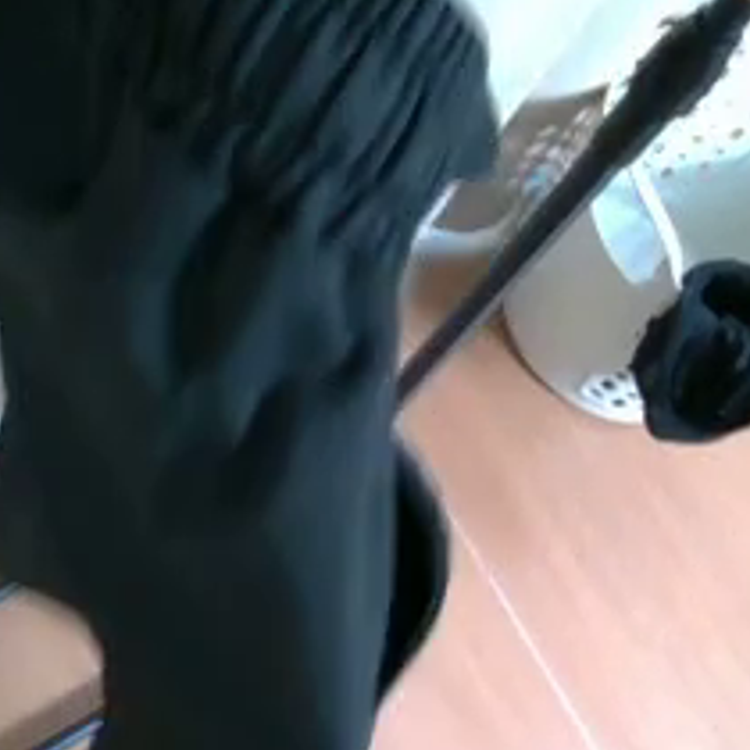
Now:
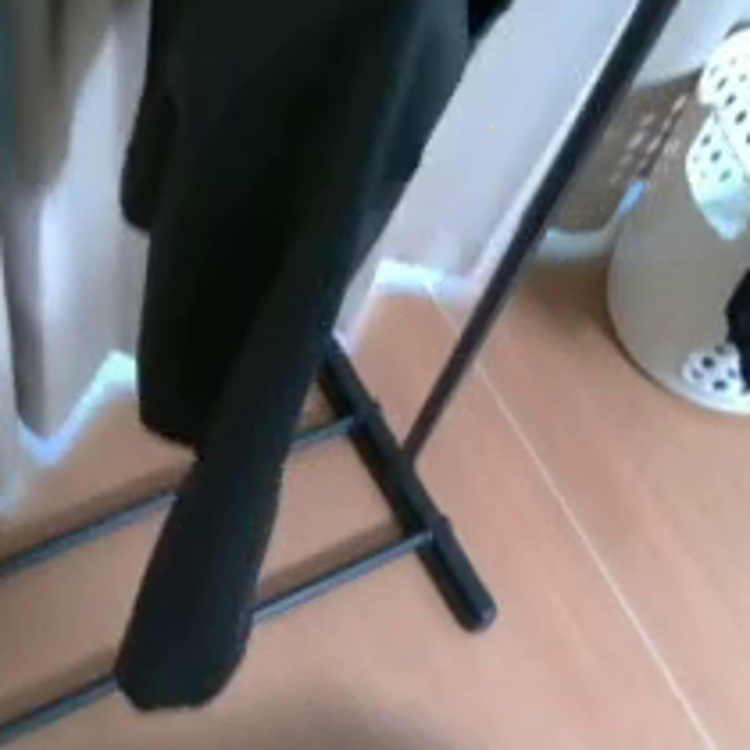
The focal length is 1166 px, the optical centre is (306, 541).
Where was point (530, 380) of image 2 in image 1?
[424, 391]
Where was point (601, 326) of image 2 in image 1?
[498, 336]
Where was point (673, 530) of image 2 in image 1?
[571, 551]
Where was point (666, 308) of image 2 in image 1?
[567, 334]
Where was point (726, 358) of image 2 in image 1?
[626, 383]
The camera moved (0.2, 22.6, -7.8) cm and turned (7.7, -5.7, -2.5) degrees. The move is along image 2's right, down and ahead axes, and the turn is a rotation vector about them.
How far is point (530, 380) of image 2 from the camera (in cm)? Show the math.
Same point in image 1: (424, 391)
Lens distortion: small
With the camera's turn undone = (424, 391) rotated by (-7.7, 5.7, 2.5) degrees = (545, 555)
Shift in y = 555 - 380 = 175 px
Pixels from centre = 555 - 541 = 14 px
Depth = (focal length * move down - pixels from centre * move ahead) / shift = (1166 * 22.6 - 14 * (-7.8)) / 175 = (26351.6 - (-109.2)) / 175 = 26460.8 / 175 = 151.2 cm
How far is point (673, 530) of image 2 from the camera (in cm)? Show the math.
Same point in image 1: (571, 551)
Lens distortion: small
With the camera's turn undone = (571, 551) rotated by (-7.7, 5.7, 2.5) degrees = (696, 726)
Shift in y = 726 - 530 = 196 px
Pixels from centre = 726 - 541 = 185 px
Depth = (focal length * move down - pixels from centre * move ahead) / shift = (1166 * 22.6 - 185 * (-7.8)) / 196 = (26351.6 - (-1443)) / 196 = 27794.6 / 196 = 141.8 cm
